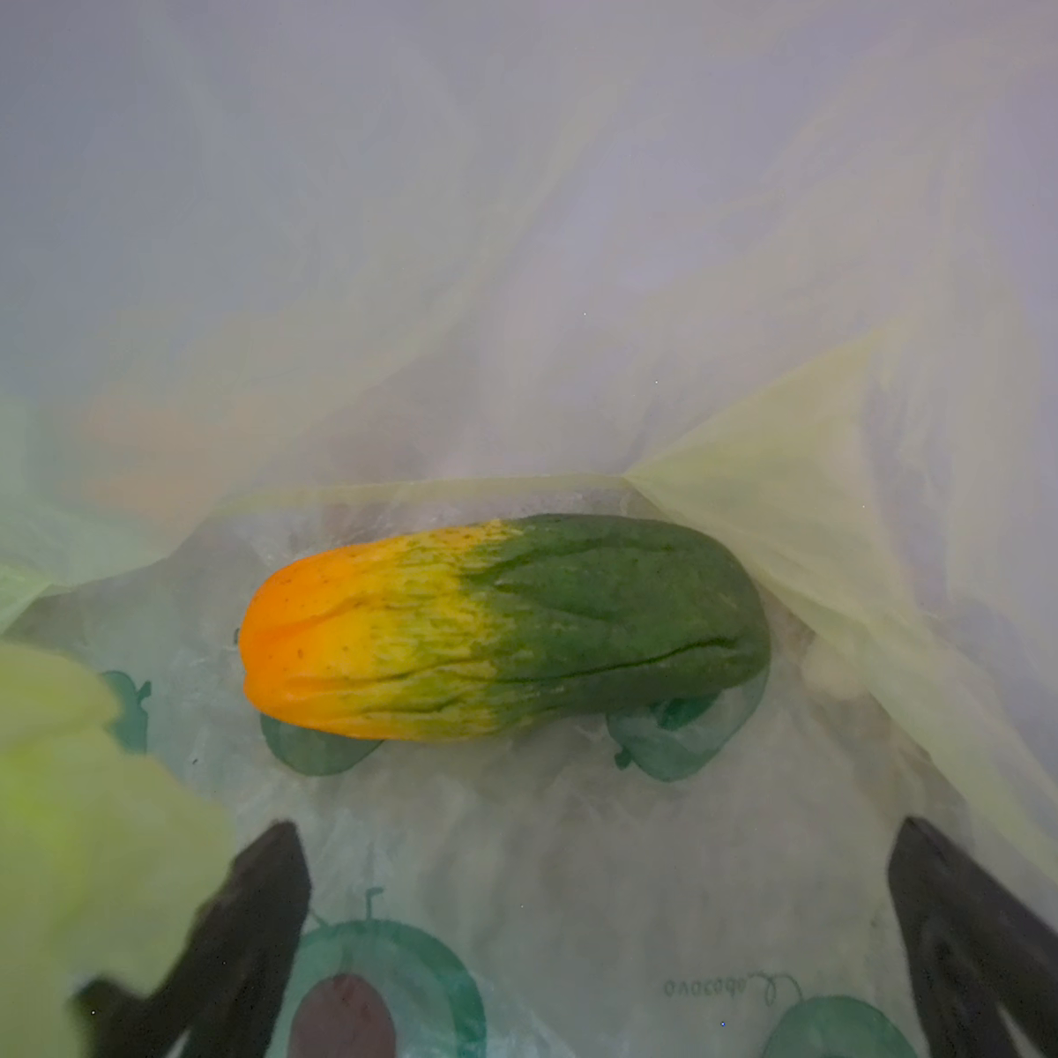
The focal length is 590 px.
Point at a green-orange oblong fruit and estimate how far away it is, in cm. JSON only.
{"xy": [503, 627], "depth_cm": 13.6}
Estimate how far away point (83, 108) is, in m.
0.255
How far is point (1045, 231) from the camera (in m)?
0.234
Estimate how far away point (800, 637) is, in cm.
17.1
